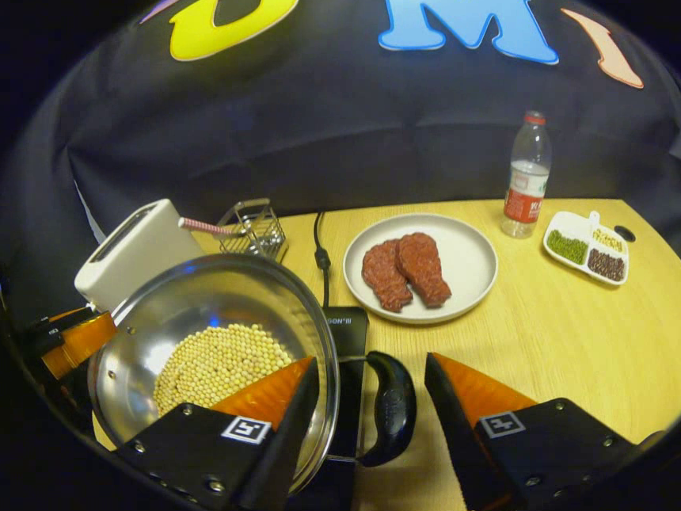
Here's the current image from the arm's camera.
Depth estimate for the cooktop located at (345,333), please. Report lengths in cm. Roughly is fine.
Around 22 centimetres.
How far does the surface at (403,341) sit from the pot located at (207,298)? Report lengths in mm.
Around 226 millimetres.
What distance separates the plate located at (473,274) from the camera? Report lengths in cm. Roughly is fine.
Around 31 centimetres.
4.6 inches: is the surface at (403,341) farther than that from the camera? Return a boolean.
True
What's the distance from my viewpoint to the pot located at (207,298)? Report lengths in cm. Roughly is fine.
Around 25 centimetres.
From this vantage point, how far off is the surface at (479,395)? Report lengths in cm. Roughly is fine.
Around 9 centimetres.
